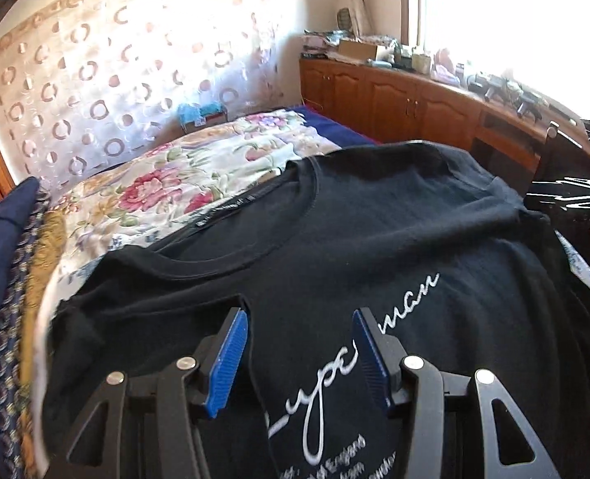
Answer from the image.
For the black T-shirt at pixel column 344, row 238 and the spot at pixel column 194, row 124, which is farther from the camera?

the spot at pixel column 194, row 124

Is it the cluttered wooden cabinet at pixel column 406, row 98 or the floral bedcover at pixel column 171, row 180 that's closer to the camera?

the floral bedcover

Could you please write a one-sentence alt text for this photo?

A robot gripper reaches over a dark garment with white lettering, spread out in a bright room.

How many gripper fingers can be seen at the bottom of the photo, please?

Two fingers

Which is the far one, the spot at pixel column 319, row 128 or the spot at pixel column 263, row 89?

the spot at pixel column 263, row 89

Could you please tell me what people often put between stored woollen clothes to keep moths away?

Cedar blocks or lavender sachets

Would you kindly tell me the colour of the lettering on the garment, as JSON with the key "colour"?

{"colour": "white"}

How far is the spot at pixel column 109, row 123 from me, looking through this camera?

around 126.7 cm

